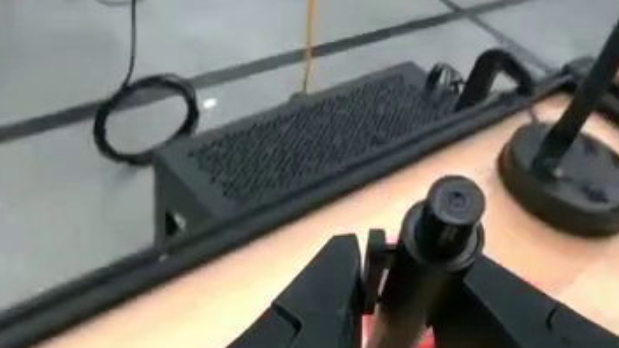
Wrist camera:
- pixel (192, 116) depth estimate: 66.7 in
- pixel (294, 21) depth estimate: 96.4 in
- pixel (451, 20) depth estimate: 108.0 in
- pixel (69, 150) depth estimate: 65.5 in
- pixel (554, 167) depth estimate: 19.3 in
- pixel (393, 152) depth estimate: 19.3 in
